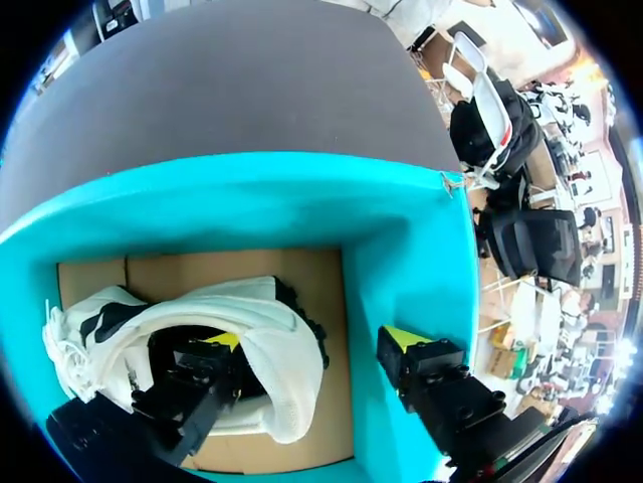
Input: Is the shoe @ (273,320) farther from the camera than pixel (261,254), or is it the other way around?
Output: pixel (261,254)
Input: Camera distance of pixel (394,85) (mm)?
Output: ~259 millimeters
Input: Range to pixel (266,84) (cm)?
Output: ~20.0 centimeters
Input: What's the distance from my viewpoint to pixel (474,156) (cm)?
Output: ~69.5 centimeters
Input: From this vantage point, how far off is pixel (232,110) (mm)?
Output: ~186 millimeters
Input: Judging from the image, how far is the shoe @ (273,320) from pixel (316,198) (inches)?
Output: ~2.1 inches
